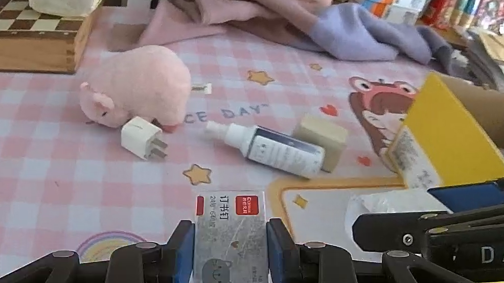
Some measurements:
Planning a pinch grasp on the pink plush pig: how wide is it?
A: 0.017 meters B: 0.042 meters C: 0.066 meters D: 0.027 meters
C
Please estimate how far the yellow cardboard box seen at (455, 128) lies from the beige block seen at (316, 131).
A: 0.138 meters B: 0.064 meters C: 0.094 meters
A
what length is the pink plush pig
A: 0.048 meters B: 0.103 meters
B
